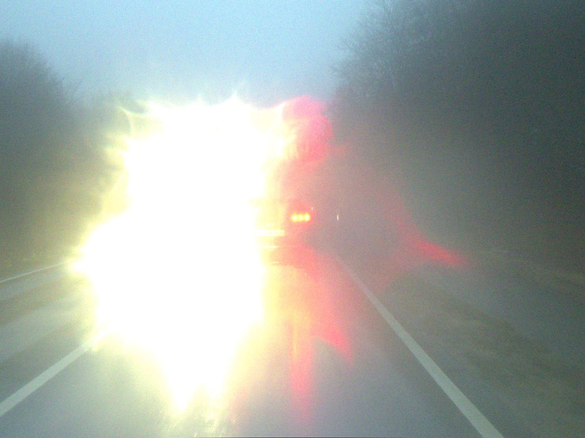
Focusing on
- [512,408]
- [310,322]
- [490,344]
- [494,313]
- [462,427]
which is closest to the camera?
[462,427]

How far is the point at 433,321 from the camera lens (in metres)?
15.8

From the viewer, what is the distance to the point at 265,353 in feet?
70.3

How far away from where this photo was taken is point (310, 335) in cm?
2146

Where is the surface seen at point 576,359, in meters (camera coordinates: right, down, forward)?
(2.55, 1.26, 11.27)

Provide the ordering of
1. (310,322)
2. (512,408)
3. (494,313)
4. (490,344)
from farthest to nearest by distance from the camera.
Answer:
(310,322), (494,313), (490,344), (512,408)

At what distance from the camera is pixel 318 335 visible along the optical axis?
70.4ft

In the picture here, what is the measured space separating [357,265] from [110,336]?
329 inches

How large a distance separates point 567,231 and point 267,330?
80.8 feet

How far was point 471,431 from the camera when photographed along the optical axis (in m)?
8.61

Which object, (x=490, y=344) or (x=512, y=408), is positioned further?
(x=490, y=344)

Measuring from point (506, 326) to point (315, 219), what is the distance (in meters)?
7.17

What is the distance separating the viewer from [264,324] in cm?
2145

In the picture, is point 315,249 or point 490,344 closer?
point 490,344

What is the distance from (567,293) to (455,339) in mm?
8356

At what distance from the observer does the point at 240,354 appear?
21.5m

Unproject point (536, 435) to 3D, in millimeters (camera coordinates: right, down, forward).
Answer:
(1626, 1437, 8359)

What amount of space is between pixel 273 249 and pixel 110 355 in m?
9.21

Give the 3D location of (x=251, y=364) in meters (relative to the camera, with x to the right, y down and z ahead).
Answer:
(-0.71, 2.47, 21.46)

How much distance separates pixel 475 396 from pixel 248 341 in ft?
40.0

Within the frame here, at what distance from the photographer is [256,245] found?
21.4 metres

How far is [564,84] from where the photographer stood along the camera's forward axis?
43.5 m

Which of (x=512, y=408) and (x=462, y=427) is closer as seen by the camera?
(x=462, y=427)
